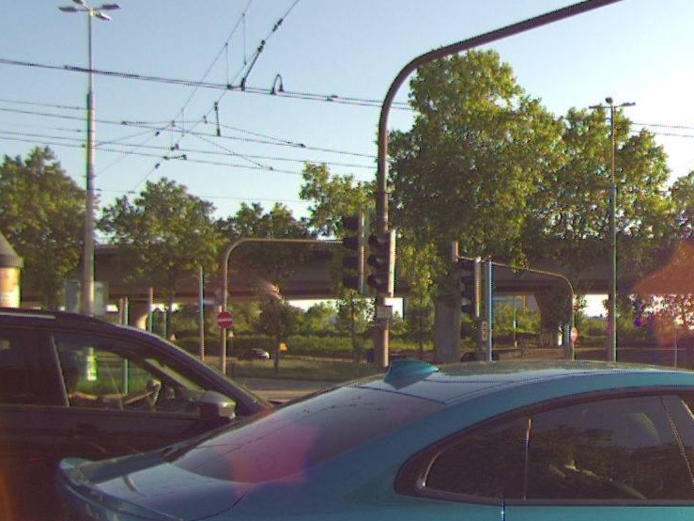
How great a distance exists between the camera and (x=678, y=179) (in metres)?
75.0

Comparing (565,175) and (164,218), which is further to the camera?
(164,218)

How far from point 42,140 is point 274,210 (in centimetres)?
2540

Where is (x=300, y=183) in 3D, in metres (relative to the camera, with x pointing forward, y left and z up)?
(55.71, 2.46, 4.16)

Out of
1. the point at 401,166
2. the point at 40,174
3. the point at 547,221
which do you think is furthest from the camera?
the point at 40,174

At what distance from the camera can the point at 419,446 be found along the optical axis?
272cm

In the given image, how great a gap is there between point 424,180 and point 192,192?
35377 mm

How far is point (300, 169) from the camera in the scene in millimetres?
54899

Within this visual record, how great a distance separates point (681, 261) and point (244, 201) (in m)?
37.1

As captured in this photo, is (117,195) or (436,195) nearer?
(436,195)

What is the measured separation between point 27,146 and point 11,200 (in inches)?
186

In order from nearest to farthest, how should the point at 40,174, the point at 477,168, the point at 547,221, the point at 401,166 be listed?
the point at 477,168 < the point at 401,166 < the point at 547,221 < the point at 40,174

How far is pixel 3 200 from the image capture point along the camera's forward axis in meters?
74.1

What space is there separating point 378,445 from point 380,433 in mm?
84

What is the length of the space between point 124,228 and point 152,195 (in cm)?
608

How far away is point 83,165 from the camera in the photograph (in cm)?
3875

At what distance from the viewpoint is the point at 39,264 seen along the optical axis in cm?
7601

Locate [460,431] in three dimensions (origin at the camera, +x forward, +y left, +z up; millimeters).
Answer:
(2604, -324, -465)

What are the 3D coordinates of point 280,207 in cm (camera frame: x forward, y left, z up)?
(5869, 377, 302)

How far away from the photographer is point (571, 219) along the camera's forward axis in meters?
53.8

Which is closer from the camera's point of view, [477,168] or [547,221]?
[477,168]

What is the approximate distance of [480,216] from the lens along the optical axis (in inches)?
2283

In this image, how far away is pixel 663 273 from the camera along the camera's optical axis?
242ft
